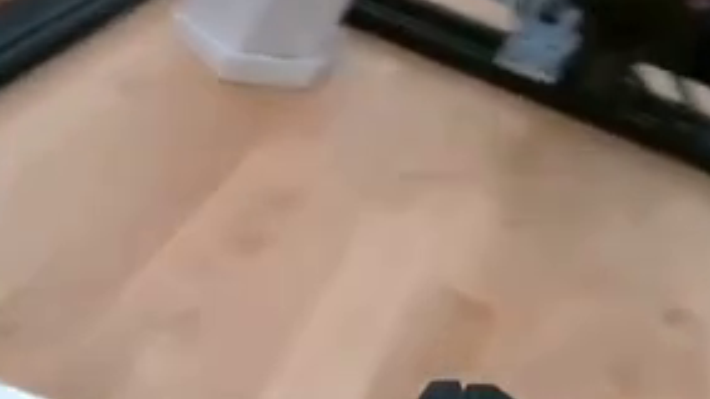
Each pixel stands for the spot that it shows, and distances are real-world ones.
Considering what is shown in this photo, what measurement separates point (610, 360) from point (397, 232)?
0.157 m

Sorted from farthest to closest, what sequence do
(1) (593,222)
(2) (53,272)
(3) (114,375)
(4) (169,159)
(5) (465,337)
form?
(1) (593,222), (4) (169,159), (5) (465,337), (2) (53,272), (3) (114,375)

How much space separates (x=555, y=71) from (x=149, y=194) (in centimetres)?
39.4

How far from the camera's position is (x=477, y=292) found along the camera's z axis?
503mm

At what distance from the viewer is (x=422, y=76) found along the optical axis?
70.9cm

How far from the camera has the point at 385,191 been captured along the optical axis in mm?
566

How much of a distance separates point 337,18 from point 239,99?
9.6 cm

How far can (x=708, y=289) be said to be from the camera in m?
0.565

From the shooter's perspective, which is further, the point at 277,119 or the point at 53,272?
the point at 277,119

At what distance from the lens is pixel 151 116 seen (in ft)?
1.863

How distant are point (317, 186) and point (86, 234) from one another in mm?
155

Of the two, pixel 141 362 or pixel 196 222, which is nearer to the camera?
pixel 141 362

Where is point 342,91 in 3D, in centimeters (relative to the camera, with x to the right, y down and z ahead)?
(-0.9, -8.3, 65.7)

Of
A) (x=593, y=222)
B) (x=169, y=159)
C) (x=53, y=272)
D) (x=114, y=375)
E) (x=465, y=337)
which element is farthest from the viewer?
(x=593, y=222)

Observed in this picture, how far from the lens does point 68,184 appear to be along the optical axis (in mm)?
492

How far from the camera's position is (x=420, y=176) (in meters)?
0.590

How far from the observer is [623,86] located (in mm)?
715

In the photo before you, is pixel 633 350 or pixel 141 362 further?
pixel 633 350

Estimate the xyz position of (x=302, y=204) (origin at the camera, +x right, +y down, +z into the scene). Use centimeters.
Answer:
(-3.4, 0.4, 53.1)

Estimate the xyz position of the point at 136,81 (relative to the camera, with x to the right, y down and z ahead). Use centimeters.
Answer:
(-15.5, -8.2, 59.7)

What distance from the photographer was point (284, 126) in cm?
59.7

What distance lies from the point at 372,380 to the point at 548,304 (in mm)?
144
